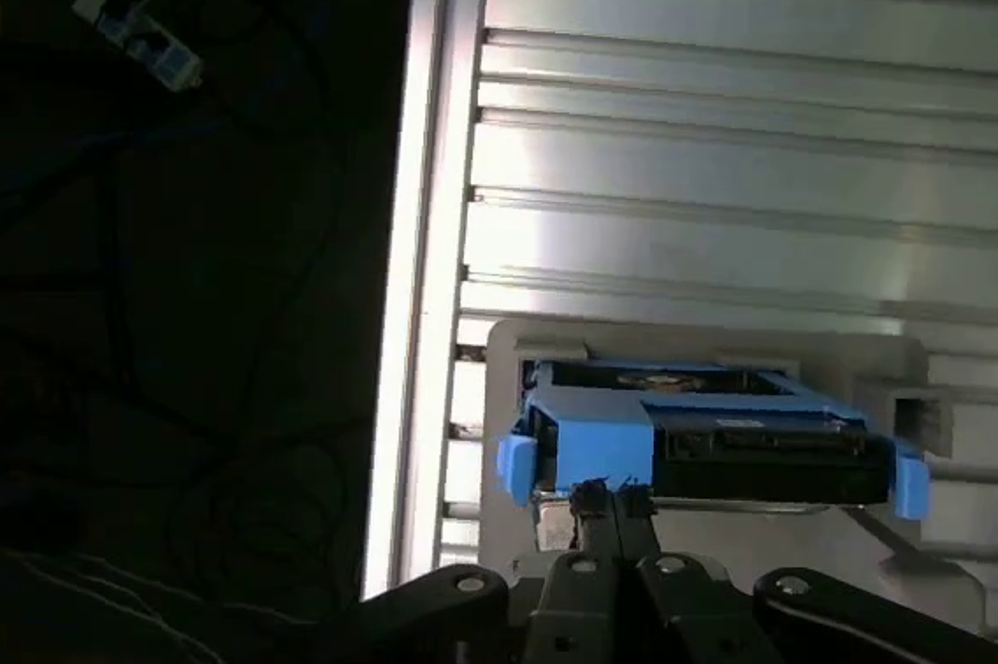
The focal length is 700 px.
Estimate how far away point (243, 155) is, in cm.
114.8
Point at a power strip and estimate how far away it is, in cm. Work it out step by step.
Position in the image: (130, 30)
Endpoints: (126, 53), (154, 21)
Size in pixels = √((154 − 126)² + (53 − 21)²) = 43 px
Real size ≈ 6.9 cm
Distance from the camera = focal length × real size / size in pixels = 700 × 6.9 / 43 = 112.3 cm
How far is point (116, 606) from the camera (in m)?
1.154
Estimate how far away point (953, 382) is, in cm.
34.5
